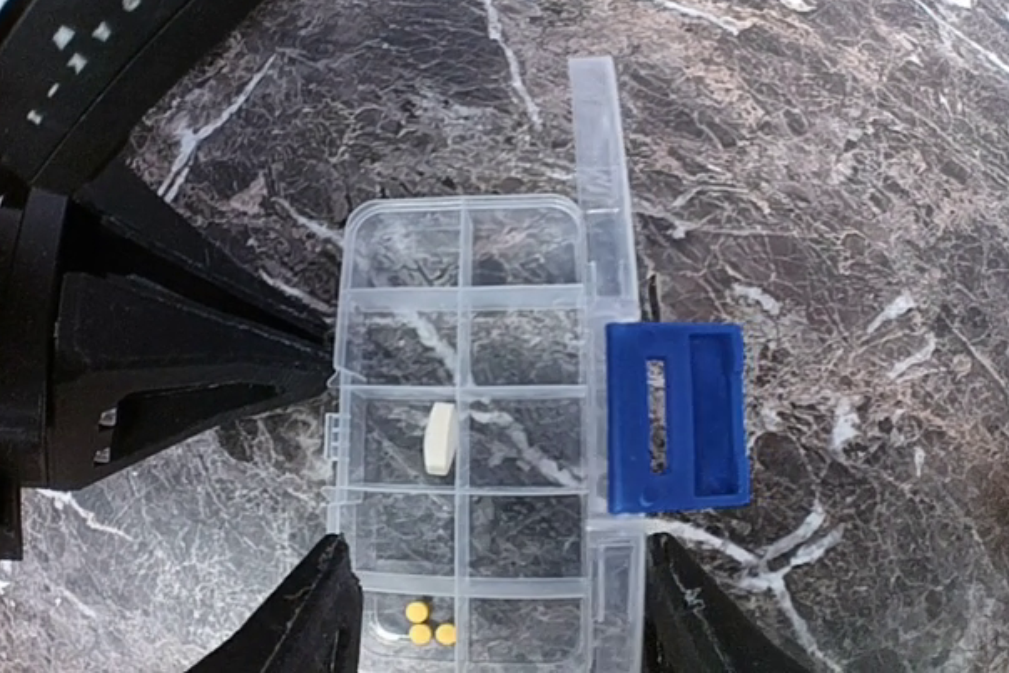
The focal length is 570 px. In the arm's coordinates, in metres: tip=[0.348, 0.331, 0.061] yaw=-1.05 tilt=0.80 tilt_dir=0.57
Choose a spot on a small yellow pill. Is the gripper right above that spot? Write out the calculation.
Small yellow pill: pixel (421, 632)
Where the gripper would land: (506, 536)
Gap right in the picture ≈ -0.023 m
Gap up in the picture ≈ -0.027 m
Picture right, in the arm's axes = (cos(yaw), sin(yaw)) = (cos(-1.05), sin(-1.05)) = (0.498, -0.867)
Picture up, in the arm's axes = (-sin(yaw), cos(yaw)) = (0.867, 0.498)
Move = gap right × picture right + gap up × picture up = -0.023 × (0.498, -0.867) + (-0.027) × (0.867, 0.498) = (-0.035, 0.006) m
New position = tip + move = (0.348, 0.331) + (-0.035, 0.006) = (0.313, 0.337) m
Distance to move = √((-0.035)² + 0.006²) = 0.036 m
Lined up (within 0.02 m)? 0.036 ≥ 0.02, so no
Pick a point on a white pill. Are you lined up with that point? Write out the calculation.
White pill: pixel (440, 435)
Where the gripper would land: (506, 536)
Gap right in the picture ≈ -0.017 m
Gap up in the picture ≈ 0.027 m
Picture right, in the arm's axes = (cos(yaw), sin(yaw)) = (cos(-1.05), sin(-1.05)) = (0.498, -0.867)
Picture up, in the arm's axes = (-sin(yaw), cos(yaw)) = (0.867, 0.498)
Move = gap right × picture right + gap up × picture up = -0.017 × (0.498, -0.867) + 0.027 × (0.867, 0.498) = (0.015, 0.028) m
New position = tip + move = (0.348, 0.331) + (0.015, 0.028) = (0.363, 0.359) m
Distance to move = √(0.015² + 0.028²) = 0.032 m
Lined up (within 0.02 m)? 0.032 ≥ 0.02, so no
